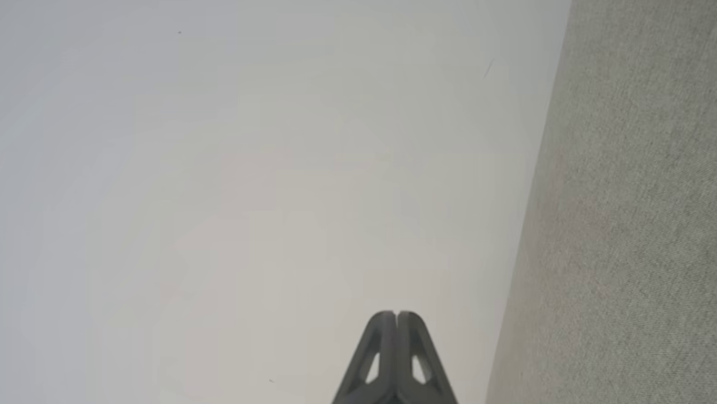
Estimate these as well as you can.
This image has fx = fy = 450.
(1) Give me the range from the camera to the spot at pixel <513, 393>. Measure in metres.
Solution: It's about 0.386 m away.
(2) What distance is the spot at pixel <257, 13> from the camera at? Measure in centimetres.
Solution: 52.2 cm, roughly.
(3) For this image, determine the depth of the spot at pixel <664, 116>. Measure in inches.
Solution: Roughly 7.6 in.
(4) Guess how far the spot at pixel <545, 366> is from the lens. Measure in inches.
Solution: Its depth is about 12.3 in.
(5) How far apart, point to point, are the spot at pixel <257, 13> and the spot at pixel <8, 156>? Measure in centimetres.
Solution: Straight line: 35.5 cm.
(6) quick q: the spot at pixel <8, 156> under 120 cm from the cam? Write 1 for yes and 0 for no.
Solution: 1
